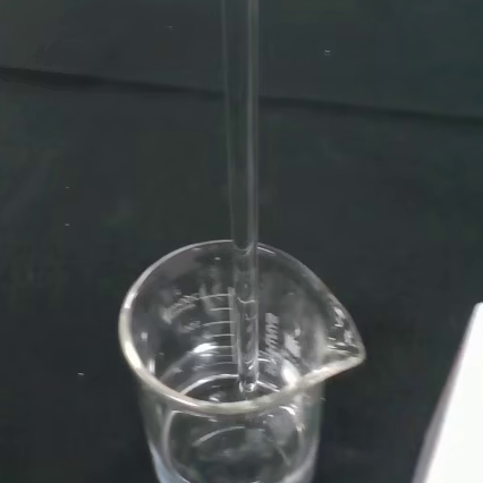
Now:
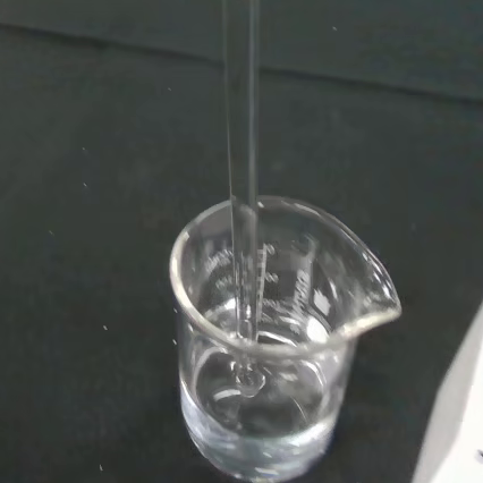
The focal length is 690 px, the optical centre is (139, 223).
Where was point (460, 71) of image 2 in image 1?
[455, 93]
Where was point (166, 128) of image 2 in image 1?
[149, 164]
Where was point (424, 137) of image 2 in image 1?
[417, 163]
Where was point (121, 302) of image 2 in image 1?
[98, 348]
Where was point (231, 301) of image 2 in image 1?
[203, 344]
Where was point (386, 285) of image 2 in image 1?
[349, 331]
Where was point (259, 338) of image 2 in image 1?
[235, 385]
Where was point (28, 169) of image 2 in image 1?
[10, 212]
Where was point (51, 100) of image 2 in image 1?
[35, 140]
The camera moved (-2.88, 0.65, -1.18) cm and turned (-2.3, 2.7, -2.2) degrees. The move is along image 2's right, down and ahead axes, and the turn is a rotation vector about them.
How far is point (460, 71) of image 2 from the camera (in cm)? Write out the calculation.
Same point in image 1: (455, 93)
Lens distortion: small
With the camera's turn undone = (455, 93) rotated by (2.3, -2.7, 2.2) degrees = (424, 79)
Parallax in x = 424 - 460 = -36 px
Pixels from centre = 424 - 139 = 285 px
Depth = (focal length × move right - pixels from centre × move ahead) / parallax = (690 × (-2.88) - 285 × (-1.18)) / (-36) = (-1987.2 - (-336.3)) / (-36) = -1650.9 / (-36) = 45.9 cm
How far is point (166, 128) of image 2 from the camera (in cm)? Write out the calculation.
Same point in image 1: (149, 164)
Lens distortion: small
With the camera's turn undone = (149, 164) rotated by (2.3, -2.7, 2.2) degrees = (119, 136)
Parallax in x = 119 - 166 = -47 px
Pixels from centre = 119 - 139 = -20 px
Depth = (focal length × move right - pixels from centre × move ahead) / parallax = (690 × (-2.88) - (-20) × (-1.18)) / (-47) = (-1987.2 - 23.6) / (-47) = -2010.8 / (-47) = 42.8 cm
